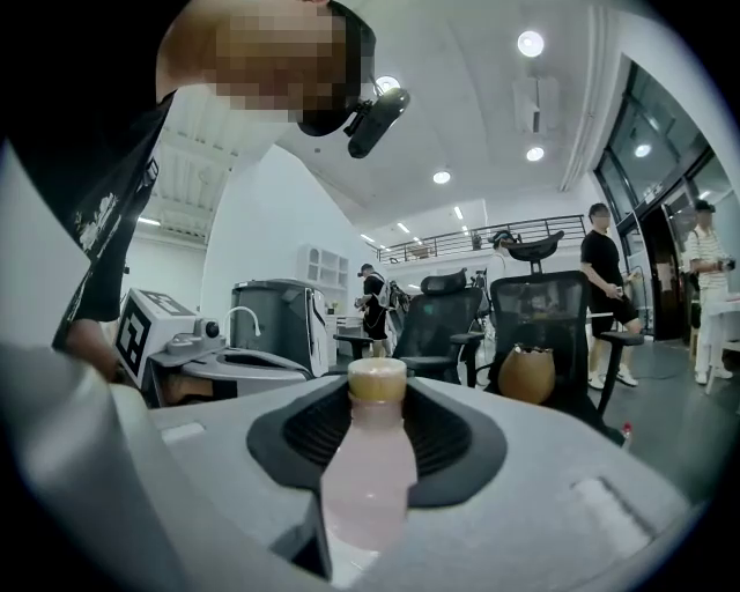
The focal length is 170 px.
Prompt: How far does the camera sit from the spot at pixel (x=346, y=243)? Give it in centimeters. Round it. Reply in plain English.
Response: The spot at pixel (x=346, y=243) appears at a camera distance of 376 cm.

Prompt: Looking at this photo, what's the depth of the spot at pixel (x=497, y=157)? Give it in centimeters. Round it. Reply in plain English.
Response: From the viewpoint of this photo, the spot at pixel (x=497, y=157) is 379 cm away.

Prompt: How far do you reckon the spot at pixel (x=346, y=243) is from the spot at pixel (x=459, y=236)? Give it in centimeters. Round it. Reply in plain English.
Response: The distance of the spot at pixel (x=346, y=243) from the spot at pixel (x=459, y=236) is about 427 cm.

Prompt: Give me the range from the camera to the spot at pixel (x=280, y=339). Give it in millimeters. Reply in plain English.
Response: The spot at pixel (x=280, y=339) appears at a camera distance of 1125 mm.

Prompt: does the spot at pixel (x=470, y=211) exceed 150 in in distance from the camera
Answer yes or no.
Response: Yes.

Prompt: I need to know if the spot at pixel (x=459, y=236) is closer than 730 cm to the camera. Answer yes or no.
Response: Yes.

